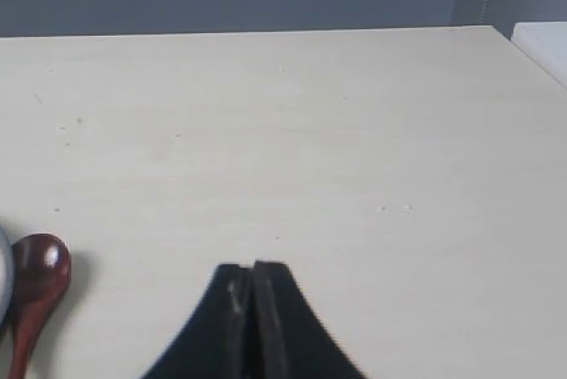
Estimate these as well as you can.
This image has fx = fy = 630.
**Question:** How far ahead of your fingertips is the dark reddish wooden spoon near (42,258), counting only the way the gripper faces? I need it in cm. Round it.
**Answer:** Approximately 21 cm.

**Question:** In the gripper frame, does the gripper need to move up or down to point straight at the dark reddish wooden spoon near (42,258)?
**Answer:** Down.

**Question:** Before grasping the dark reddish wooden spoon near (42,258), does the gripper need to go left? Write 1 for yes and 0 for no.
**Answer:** 1

